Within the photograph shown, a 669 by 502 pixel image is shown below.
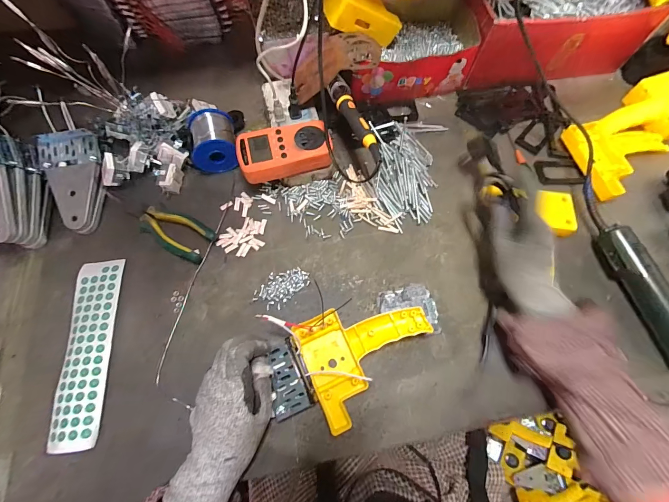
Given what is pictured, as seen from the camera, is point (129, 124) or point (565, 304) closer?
point (565, 304)

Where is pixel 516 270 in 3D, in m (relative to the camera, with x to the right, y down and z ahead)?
(0.208, 0.022, 0.357)

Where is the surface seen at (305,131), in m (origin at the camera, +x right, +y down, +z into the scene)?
(-0.041, -0.168, 0.441)

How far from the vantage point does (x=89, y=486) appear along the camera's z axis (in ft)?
1.120

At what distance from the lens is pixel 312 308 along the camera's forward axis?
41.3 cm

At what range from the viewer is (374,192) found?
47.0 cm

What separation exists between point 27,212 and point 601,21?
2.866 feet

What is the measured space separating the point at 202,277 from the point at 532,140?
55.6 cm

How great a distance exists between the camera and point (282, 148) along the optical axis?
0.426 metres

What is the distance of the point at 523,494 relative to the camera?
3.032 feet

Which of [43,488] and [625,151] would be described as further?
[625,151]

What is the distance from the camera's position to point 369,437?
1.168 ft

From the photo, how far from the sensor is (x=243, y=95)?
1.823 feet

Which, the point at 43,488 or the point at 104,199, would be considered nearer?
the point at 43,488

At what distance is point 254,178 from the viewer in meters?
0.432

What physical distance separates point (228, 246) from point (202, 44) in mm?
429

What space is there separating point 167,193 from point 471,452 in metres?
0.628

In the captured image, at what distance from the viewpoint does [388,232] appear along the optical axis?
0.453 metres

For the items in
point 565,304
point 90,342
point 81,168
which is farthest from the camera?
point 81,168

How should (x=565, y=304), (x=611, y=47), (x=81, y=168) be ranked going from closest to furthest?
(x=565, y=304) → (x=81, y=168) → (x=611, y=47)

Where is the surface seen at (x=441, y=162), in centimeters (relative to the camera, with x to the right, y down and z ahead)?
(16.9, -14.0, 49.6)

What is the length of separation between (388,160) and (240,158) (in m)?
0.223

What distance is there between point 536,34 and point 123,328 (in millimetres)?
733
